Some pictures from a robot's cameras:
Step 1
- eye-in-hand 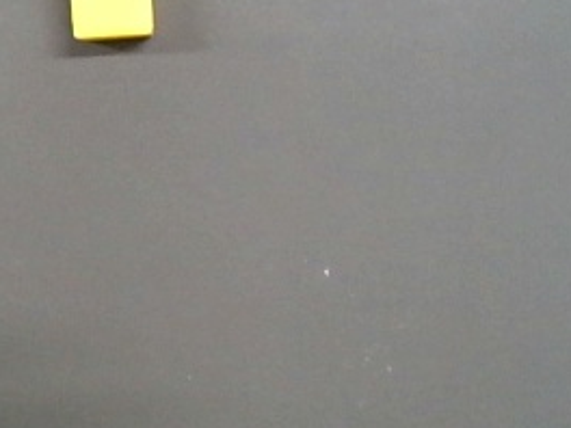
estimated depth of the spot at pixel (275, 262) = 600 mm.
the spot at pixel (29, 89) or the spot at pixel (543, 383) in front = The spot at pixel (29, 89).
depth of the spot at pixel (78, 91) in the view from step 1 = 561 mm.
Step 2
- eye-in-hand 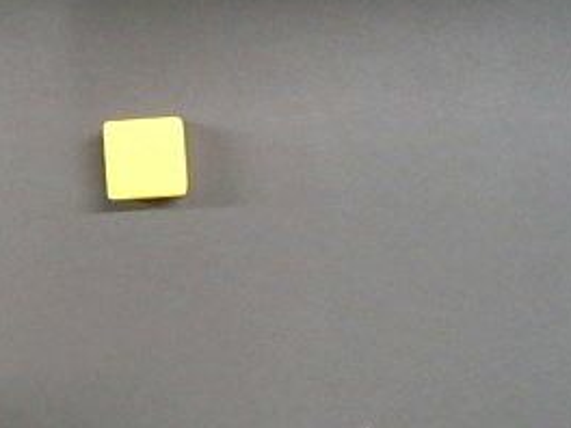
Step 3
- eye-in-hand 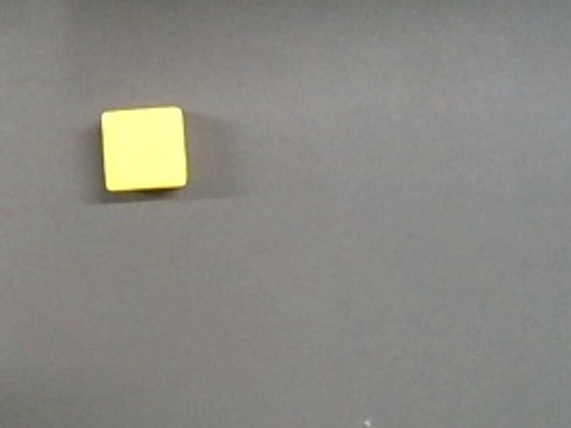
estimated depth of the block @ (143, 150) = 512 mm.
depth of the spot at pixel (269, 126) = 566 mm.
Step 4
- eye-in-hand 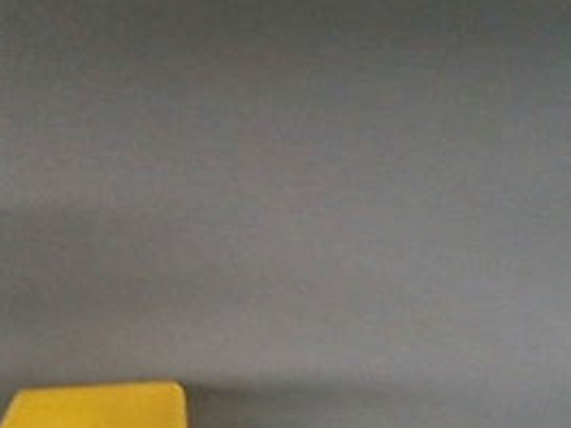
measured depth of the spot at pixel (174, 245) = 236 mm.
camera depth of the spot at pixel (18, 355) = 233 mm.
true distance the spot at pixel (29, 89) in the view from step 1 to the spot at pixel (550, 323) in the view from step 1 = 403 mm.
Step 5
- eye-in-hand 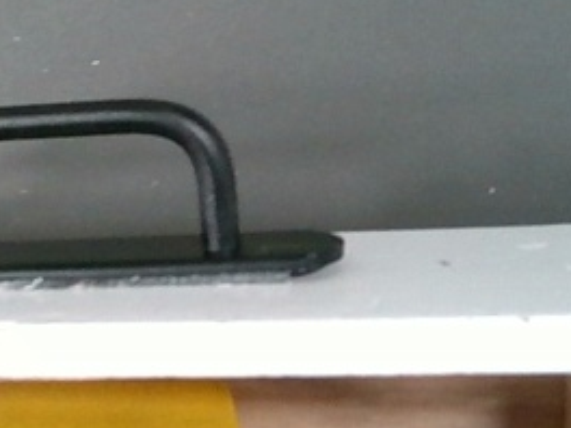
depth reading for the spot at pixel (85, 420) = 145 mm.
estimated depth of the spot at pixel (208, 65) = 296 mm.
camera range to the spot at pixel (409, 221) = 309 mm.
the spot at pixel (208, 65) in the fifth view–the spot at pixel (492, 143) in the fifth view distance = 102 mm.
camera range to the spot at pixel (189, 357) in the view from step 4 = 241 mm.
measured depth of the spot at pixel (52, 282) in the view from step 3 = 557 mm.
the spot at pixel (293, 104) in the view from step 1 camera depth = 583 mm.
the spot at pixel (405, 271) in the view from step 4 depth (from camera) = 247 mm.
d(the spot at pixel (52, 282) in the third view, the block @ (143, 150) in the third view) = 120 mm.
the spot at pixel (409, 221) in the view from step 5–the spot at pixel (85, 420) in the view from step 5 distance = 185 mm.
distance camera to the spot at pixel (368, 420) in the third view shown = 587 mm.
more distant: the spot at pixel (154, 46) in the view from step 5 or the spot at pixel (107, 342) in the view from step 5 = The spot at pixel (154, 46) in the view from step 5.
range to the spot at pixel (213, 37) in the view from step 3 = 558 mm.
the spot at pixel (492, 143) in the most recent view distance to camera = 307 mm.
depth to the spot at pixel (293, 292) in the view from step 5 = 149 mm.
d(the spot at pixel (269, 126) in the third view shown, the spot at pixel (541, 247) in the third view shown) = 198 mm.
